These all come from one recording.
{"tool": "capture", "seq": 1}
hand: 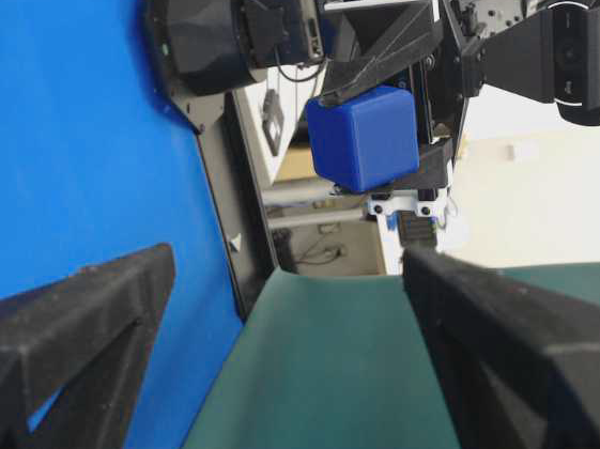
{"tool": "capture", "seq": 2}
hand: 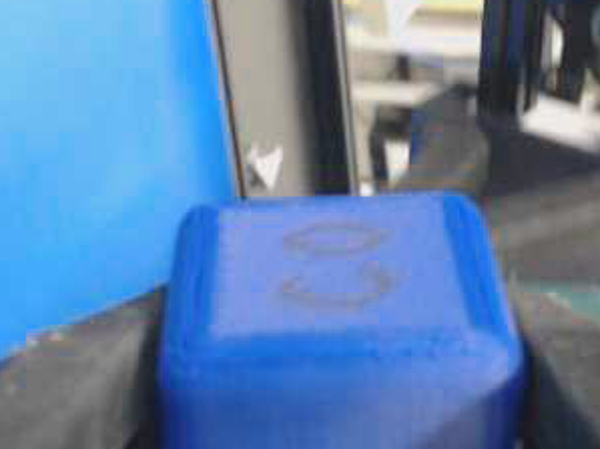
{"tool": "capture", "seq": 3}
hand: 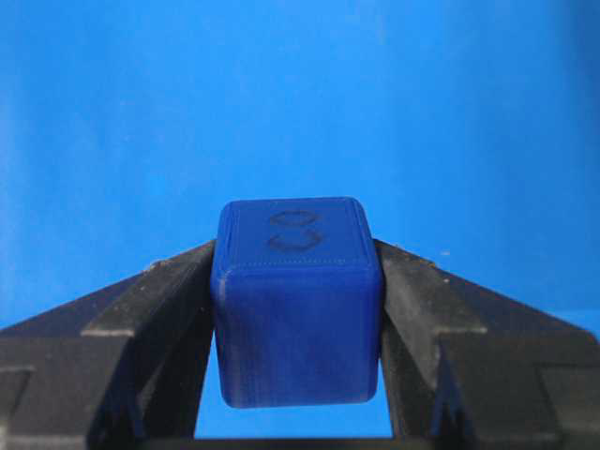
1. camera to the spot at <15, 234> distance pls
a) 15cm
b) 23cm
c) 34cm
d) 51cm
c)
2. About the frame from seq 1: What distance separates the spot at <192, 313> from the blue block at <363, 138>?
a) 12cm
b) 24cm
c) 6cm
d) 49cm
d)
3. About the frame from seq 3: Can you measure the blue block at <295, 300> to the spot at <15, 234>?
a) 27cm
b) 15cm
a)
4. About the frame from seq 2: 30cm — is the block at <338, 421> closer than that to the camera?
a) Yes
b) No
a)
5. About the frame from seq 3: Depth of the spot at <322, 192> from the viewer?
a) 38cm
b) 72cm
a)
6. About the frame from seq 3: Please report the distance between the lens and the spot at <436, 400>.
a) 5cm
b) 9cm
b)
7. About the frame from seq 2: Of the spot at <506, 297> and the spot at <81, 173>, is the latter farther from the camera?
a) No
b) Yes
b)
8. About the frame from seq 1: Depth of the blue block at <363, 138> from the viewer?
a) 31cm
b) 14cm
a)
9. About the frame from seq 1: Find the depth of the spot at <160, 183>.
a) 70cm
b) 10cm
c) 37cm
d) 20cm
a)
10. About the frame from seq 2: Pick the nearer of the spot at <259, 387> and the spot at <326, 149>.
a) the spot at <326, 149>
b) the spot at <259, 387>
b)
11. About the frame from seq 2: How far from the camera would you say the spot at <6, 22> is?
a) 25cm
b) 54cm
b)
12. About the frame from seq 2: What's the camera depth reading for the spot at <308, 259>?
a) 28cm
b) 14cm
b)
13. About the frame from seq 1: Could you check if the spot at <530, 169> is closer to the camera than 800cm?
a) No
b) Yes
b)
